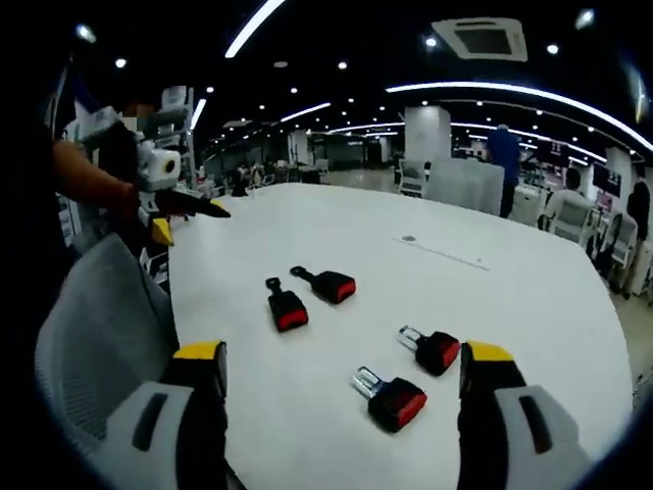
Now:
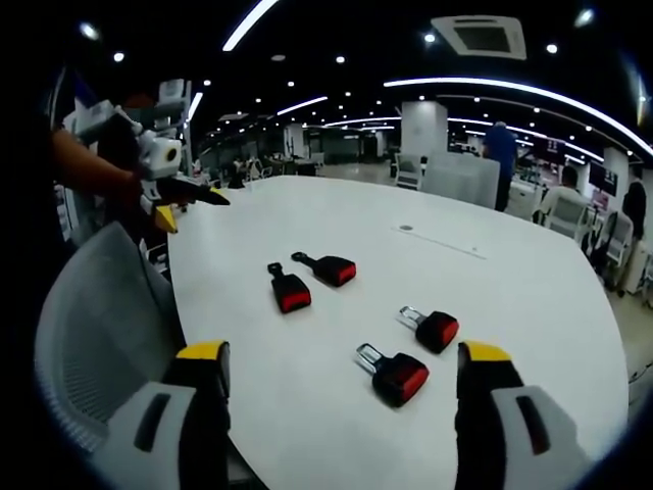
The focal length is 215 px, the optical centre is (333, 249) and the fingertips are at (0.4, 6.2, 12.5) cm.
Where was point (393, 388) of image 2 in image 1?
[389, 415]
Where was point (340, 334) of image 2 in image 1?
[338, 354]
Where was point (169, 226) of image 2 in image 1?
[166, 239]
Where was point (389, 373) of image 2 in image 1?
[385, 398]
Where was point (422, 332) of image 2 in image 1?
[422, 354]
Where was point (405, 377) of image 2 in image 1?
[401, 404]
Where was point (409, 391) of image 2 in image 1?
[405, 418]
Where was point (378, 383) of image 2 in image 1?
[374, 408]
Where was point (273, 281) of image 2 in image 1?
[271, 297]
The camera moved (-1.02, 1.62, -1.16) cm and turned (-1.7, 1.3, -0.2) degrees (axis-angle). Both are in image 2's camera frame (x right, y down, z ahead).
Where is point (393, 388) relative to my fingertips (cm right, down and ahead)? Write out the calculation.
Same point in image 1: (389, 415)
Lens distortion: too large to triangulate
Estimated depth ~ 17.0 cm
Right of the camera ~ 5.8 cm
Down from the camera ~ 13.4 cm
Offset = (right, down, depth) - fingertips = (5.8, 13.4, 17.0) - (0.4, 6.2, 12.5) = (5.4, 7.2, 4.5) cm
Would the fingertips close on that exact spot? no
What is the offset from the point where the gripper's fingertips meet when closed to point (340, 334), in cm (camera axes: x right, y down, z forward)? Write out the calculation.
Same point in image 1: (338, 354)
Lens distortion: too large to triangulate
Estimated depth ~ 27.1 cm
Right of the camera ~ 0.9 cm
Down from the camera ~ 11.4 cm
Offset = (right, down, depth) - fingertips = (0.9, 11.4, 27.1) - (0.4, 6.2, 12.5) = (0.5, 5.2, 14.6) cm
Would the fingertips close on that exact spot? no
